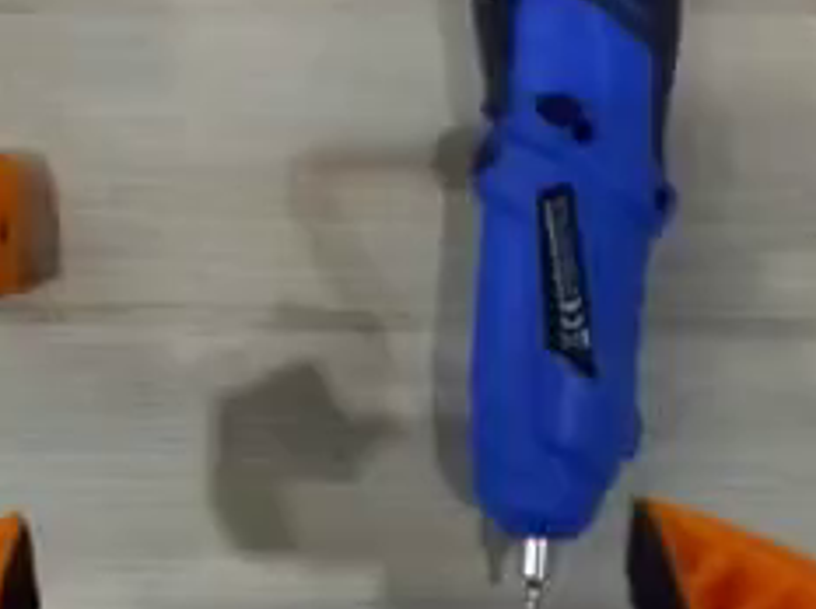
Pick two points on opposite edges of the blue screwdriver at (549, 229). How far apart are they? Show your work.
Real span ≈ 4.8 cm
Endpoints: (482, 229), (661, 231)
Apparent span = √((661 - 482)² + (231 - 229)²) = 179 px
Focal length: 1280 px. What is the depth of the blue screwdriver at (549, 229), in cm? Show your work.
Distance = focal length × real span / apparent span = 1280 × 4.8 / 179 = 34.3 cm
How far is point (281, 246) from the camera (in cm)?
38.2
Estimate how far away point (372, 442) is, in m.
0.390
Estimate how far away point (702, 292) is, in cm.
37.7
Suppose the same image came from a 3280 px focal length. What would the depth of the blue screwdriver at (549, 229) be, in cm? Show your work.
Distance = focal length × real span / apparent span = 3280 × 4.8 / 179 = 88.0 cm
